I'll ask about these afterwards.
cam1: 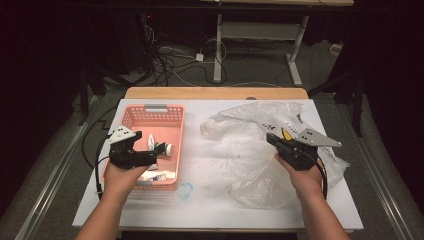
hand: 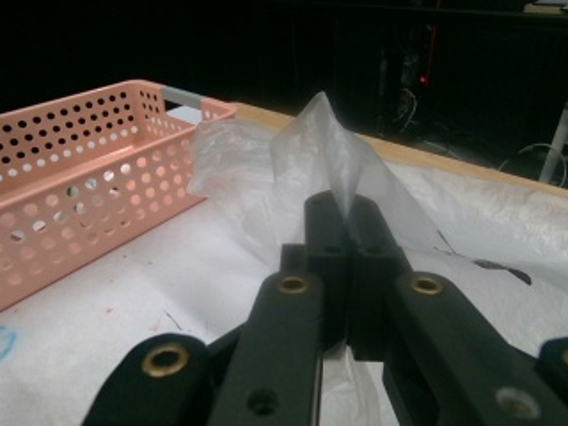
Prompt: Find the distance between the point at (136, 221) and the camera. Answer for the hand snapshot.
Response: 13.9 inches.

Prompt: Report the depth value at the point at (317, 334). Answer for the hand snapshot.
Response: 2.3 inches.

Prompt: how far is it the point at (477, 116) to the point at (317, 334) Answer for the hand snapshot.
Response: 72.9 inches.

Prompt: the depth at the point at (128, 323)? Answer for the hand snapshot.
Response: 10.9 inches.

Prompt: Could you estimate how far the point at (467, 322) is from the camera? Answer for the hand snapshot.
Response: 2.3 inches.

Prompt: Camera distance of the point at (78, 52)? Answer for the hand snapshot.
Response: 41.4 inches.

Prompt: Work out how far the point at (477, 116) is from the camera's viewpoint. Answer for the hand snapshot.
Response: 64.7 inches.

